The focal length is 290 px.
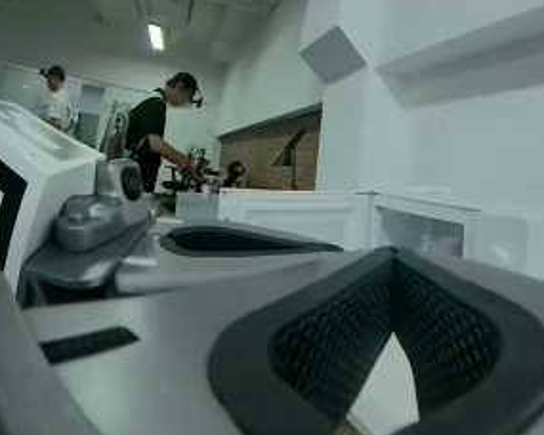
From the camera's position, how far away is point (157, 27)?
4.311 m

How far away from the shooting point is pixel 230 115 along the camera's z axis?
4628mm

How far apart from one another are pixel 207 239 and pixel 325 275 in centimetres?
8.7

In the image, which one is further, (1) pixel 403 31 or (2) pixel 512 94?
(1) pixel 403 31

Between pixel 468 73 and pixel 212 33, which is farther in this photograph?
pixel 212 33

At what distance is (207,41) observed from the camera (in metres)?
4.865

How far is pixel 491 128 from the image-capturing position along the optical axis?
26.16 inches

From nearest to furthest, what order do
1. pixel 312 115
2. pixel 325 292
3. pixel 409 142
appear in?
pixel 325 292 < pixel 409 142 < pixel 312 115

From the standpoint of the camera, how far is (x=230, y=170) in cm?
356.8

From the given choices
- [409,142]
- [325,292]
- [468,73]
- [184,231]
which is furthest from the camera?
[409,142]

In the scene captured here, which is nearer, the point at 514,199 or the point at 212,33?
the point at 514,199

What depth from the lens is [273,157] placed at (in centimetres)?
279.3

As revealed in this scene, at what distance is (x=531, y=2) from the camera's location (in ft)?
1.122

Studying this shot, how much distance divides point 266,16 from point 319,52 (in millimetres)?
2626

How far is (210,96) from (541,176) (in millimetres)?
5707

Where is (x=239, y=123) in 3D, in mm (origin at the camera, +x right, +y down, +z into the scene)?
(-464, -1177, 3819)

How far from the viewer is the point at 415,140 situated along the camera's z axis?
1002 millimetres

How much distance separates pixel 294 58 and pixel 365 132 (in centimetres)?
134.7

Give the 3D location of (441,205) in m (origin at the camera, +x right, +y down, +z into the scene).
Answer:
(0.320, -0.007, 0.507)

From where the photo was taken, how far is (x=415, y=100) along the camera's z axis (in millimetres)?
981

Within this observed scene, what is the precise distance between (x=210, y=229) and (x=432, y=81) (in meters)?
1.057

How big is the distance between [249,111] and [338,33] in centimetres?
245.6

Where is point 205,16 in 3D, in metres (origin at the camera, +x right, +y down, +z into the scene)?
(-1.256, -2.859, 3.944)
